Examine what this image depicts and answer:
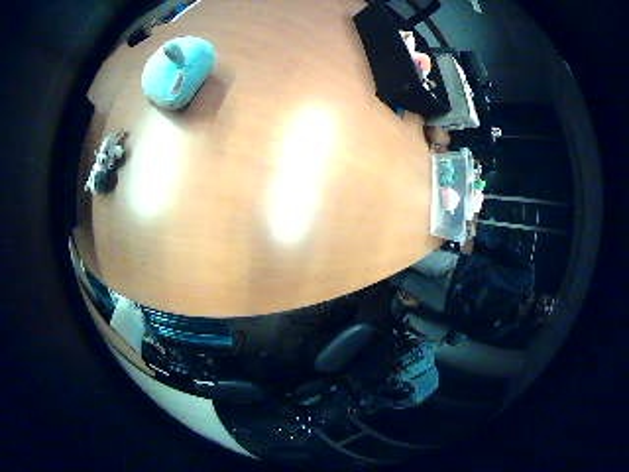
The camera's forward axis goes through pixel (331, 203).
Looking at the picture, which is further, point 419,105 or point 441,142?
point 441,142

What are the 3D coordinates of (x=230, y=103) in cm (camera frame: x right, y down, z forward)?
(-16.7, -16.1, 17.8)

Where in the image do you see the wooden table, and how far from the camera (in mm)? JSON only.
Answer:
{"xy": [295, 128], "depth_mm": 248}

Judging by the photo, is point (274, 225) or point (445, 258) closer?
point (274, 225)

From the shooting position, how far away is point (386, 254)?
0.443m

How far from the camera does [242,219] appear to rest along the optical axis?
211 millimetres

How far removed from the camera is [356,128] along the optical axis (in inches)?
13.02

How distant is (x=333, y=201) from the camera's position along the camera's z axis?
0.309 metres

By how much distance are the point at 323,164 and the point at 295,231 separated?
141 millimetres

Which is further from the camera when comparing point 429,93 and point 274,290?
point 429,93

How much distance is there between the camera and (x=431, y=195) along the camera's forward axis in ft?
2.092

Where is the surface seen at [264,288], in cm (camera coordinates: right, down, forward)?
(-12.9, 16.2, 23.5)

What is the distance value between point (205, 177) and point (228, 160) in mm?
46

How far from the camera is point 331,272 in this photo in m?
0.321

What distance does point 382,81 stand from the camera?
12.98 inches

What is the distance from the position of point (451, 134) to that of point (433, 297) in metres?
0.979

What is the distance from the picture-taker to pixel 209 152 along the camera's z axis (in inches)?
6.79

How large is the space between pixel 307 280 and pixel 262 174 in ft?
0.755
